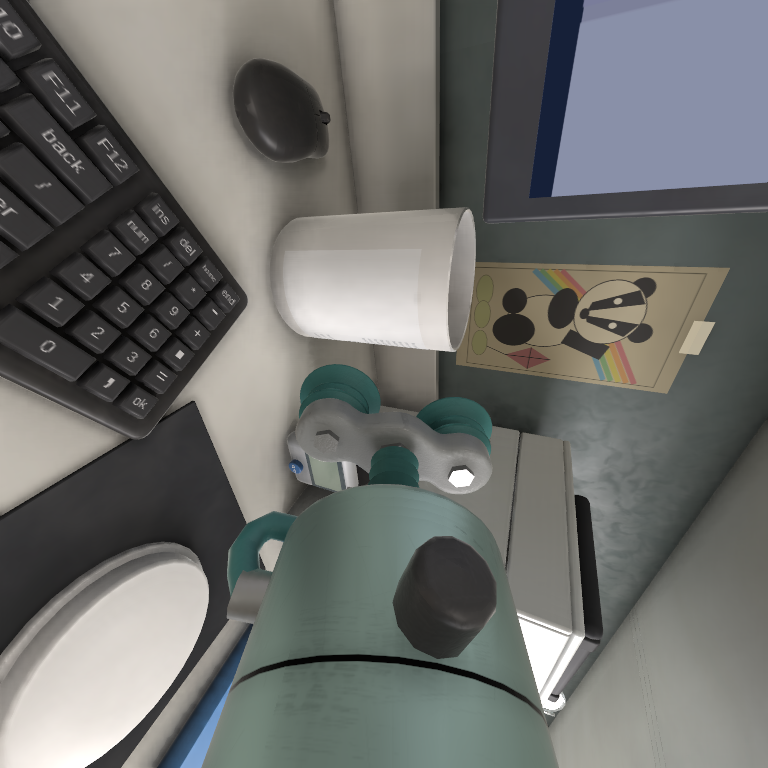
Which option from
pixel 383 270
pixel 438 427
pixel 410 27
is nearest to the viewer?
pixel 438 427

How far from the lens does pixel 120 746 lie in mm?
225

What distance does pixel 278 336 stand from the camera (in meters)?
0.32

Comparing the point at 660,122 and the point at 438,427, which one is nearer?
the point at 438,427

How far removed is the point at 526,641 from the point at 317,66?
0.57 m

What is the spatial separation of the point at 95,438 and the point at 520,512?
0.37 meters

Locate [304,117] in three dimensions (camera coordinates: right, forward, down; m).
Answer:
(-0.063, 0.253, -0.210)

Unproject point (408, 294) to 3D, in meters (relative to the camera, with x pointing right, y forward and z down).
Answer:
(0.019, 0.246, -0.068)

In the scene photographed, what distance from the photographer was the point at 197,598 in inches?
9.66

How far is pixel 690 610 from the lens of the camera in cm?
46.1

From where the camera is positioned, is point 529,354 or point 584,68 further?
point 529,354

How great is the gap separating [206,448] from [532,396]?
42.8 cm

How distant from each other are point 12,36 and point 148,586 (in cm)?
27.9

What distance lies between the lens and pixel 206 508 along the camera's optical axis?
26.3 cm

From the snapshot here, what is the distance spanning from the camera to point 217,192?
0.775 ft

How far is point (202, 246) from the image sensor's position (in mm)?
217

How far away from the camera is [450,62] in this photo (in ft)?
1.06

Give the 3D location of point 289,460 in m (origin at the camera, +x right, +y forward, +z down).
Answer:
(-0.106, 0.362, 0.086)

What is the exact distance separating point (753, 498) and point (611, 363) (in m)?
0.22

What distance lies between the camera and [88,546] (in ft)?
0.62

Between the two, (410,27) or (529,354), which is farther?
(529,354)

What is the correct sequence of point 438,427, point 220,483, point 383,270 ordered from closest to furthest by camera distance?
point 438,427
point 383,270
point 220,483

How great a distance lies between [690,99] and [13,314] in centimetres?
31.4
